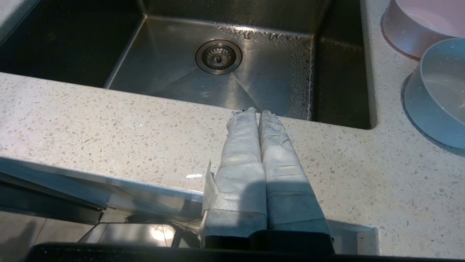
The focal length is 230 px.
narrower than 2 inches, the drain at pixel (218, 55)? Reply YES or NO. NO
The drain at pixel (218, 55) and the grey-white bowl at pixel (441, 126): which one is nearer to the camera? The grey-white bowl
